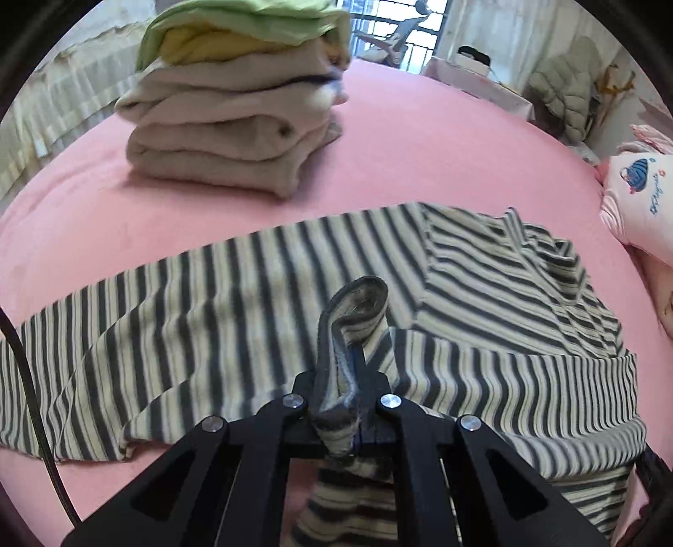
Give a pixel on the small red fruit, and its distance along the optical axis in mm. not in frame
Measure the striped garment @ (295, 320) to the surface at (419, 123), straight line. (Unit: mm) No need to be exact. about 432 millimeters
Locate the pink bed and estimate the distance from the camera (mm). (421, 160), 300 millimeters
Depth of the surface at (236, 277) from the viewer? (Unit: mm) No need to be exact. about 166 millimeters
